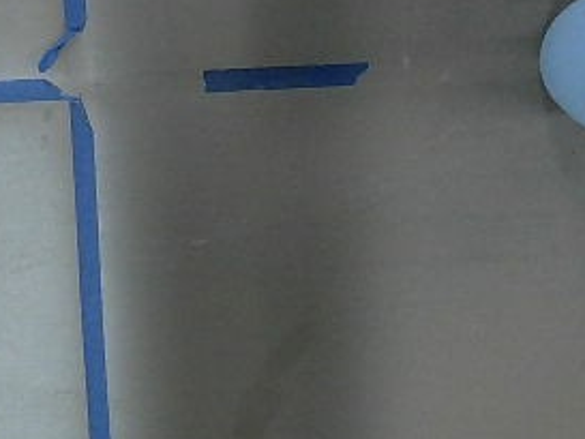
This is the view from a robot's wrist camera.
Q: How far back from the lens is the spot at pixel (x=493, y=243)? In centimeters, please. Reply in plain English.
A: The spot at pixel (x=493, y=243) is at a depth of 48.2 centimeters.
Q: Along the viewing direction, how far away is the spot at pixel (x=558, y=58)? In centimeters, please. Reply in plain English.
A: In camera coordinates, the spot at pixel (x=558, y=58) has a depth of 43.9 centimeters.
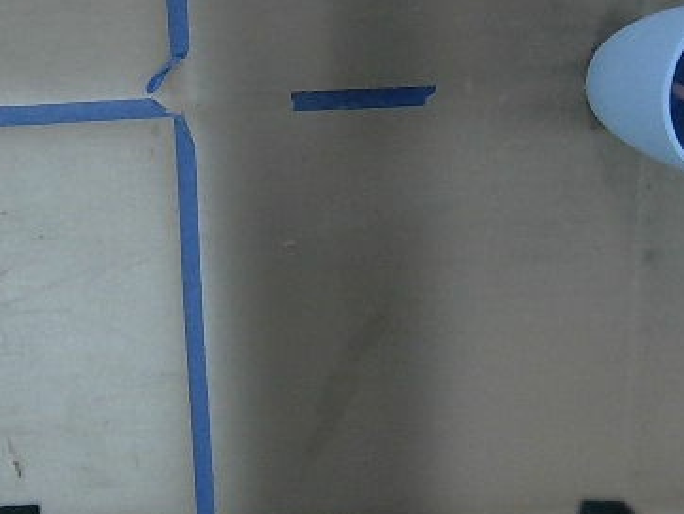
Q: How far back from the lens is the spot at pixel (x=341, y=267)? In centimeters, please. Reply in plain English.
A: The spot at pixel (x=341, y=267) is at a depth of 47.0 centimeters.
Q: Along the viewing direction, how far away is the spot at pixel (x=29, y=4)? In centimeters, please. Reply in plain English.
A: In camera coordinates, the spot at pixel (x=29, y=4) has a depth of 41.5 centimeters.
